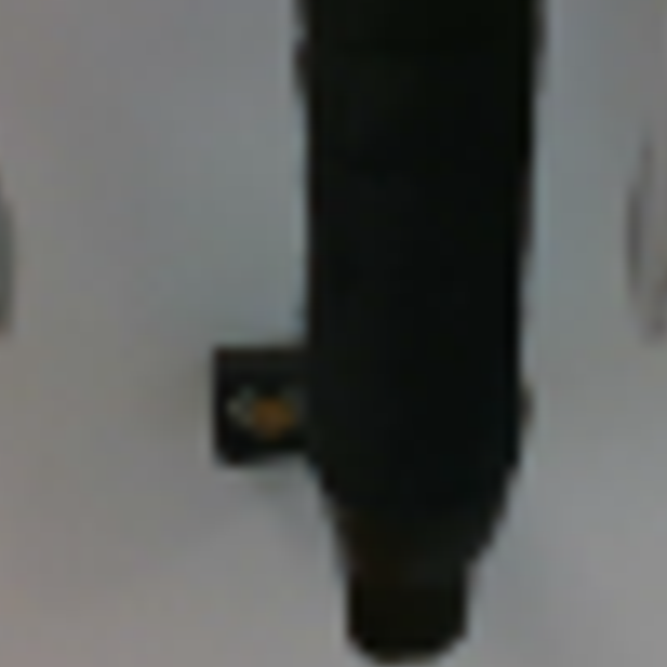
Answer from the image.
What's the camera-distance offset of the spot at pixel <46, 300> beyond the spot at pixel <340, 460>? Report lengths in cm. Tell me briefly. Just about 8.8 centimeters.
Tell me the distance from the camera to the small dark upright bar near <420, 206>. Report lengths in cm. Answer in a sentence. It's roughly 17.4 centimeters from the lens.
What is the distance between the camera and the spot at pixel <100, 193>? Report lengths in cm. Tell me briefly. 27.3 centimeters from the camera.
At what distance from the camera does the spot at pixel <593, 33> appear? Report lengths in cm. Tell me briefly. Looks like 26.5 centimeters.
